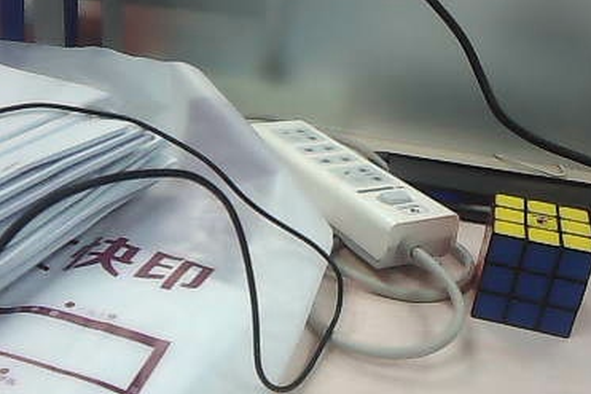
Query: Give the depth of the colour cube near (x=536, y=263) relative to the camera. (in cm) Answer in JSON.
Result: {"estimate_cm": 40.5}
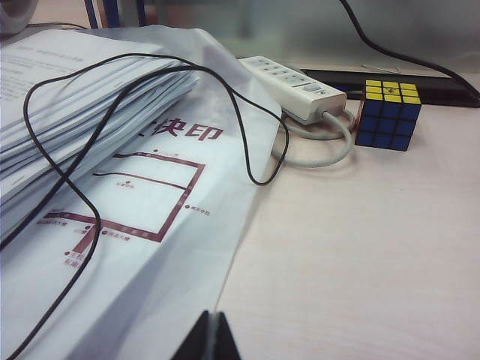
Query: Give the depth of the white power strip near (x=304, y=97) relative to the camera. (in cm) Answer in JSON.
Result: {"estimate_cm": 40.4}
